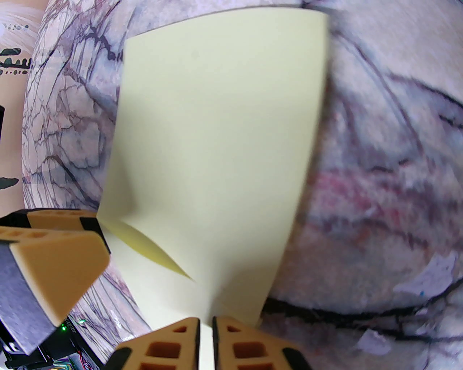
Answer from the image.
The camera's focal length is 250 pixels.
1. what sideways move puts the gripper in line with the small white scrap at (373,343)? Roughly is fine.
Roughly 0.05 m to the right.
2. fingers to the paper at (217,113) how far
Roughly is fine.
Approximately 0.07 m.
